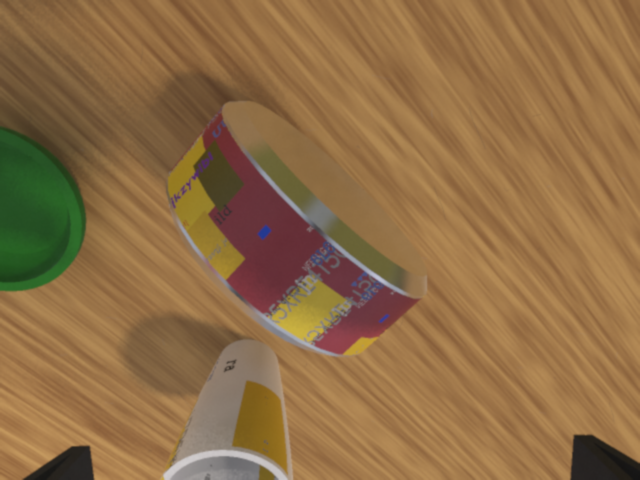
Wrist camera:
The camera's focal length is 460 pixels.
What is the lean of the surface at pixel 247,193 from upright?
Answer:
58 deg
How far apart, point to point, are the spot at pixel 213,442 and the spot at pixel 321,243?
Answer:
8 cm
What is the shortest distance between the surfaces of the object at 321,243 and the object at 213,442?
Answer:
4 cm
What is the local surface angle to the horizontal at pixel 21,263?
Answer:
45 deg
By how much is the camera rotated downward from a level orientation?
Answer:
67 deg
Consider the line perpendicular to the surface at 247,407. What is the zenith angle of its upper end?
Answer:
84 deg
